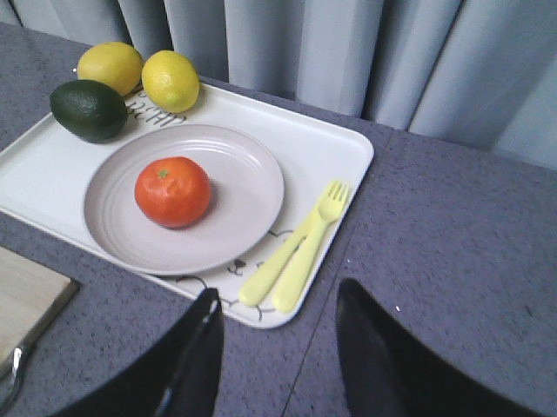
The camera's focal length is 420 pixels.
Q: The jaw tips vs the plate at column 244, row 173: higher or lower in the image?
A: Lower.
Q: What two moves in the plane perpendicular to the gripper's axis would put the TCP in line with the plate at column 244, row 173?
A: 3.7 cm to the left; 7.3 cm down.
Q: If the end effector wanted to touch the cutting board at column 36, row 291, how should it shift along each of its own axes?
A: 21.3 cm to the left; 13.8 cm down; 23.1 cm forward.
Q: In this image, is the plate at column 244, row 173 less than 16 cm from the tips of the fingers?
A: No.
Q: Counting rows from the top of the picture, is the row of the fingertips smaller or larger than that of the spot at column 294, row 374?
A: Smaller.
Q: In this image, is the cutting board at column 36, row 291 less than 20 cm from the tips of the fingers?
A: No.
